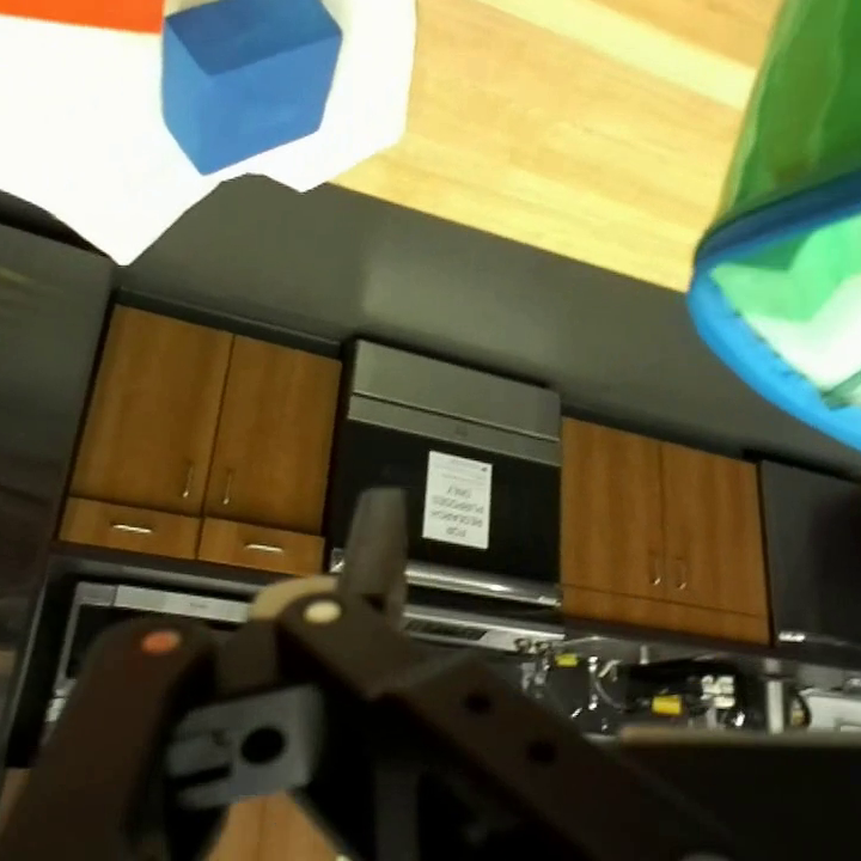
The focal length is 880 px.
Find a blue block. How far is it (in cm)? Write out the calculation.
Position in the image: (250, 49)
Opposite edges: (163, 87), (330, 87)
Size in the image = 330 - 163 = 167 px
True size: about 8.1 cm
Distance = focal length * true size / size in the image = 880 * 8.1 / 167 = 42.7 cm
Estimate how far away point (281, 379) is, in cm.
266.9
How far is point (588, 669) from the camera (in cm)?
281.1
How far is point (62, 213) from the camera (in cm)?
51.5
